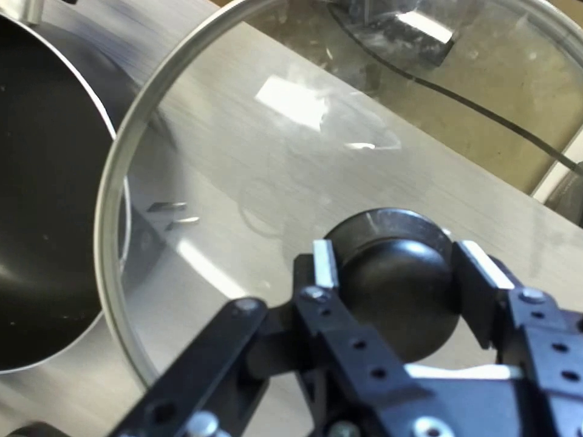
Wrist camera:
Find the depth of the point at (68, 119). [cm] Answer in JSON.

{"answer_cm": 36.5}

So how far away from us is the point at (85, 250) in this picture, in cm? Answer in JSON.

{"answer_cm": 38.6}

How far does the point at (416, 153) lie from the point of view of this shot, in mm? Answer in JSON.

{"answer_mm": 336}

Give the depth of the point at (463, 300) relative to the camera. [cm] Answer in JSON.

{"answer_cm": 15.5}

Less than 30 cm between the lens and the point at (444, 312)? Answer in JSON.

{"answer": true}

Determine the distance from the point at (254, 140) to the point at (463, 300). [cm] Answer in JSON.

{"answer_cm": 23.5}

